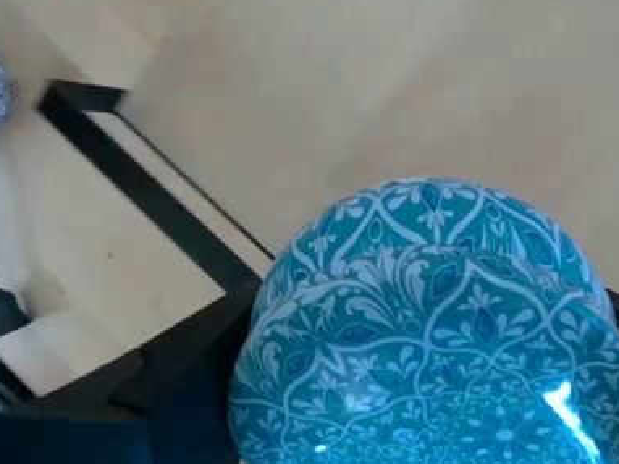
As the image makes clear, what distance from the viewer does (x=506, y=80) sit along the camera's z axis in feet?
0.495

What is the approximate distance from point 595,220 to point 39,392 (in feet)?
1.446

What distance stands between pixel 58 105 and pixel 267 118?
6.3cm

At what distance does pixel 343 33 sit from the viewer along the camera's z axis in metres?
0.167

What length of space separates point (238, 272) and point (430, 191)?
0.091m

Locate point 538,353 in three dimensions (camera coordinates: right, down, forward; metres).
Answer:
(0.029, 0.015, 0.063)

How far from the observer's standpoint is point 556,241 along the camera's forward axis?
7.5 centimetres

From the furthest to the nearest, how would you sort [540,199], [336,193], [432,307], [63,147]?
1. [63,147]
2. [336,193]
3. [540,199]
4. [432,307]

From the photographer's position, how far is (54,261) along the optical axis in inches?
16.40

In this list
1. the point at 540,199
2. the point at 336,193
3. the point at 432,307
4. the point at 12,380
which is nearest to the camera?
the point at 432,307

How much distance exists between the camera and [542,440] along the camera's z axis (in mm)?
68

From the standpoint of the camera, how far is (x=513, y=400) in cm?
6.6

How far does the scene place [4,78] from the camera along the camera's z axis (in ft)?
1.290

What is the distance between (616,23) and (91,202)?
0.355m

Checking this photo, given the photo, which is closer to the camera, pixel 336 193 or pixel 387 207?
pixel 387 207

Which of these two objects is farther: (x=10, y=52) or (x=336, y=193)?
(x=10, y=52)

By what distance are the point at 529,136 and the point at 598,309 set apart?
9.9 centimetres

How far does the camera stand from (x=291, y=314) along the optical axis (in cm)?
7.0

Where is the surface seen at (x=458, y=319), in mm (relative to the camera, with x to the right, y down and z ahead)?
(19, 11, 64)

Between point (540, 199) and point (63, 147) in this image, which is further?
point (63, 147)

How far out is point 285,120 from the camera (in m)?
0.179

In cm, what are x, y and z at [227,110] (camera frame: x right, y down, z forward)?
(-2.8, -4.2, 18.6)
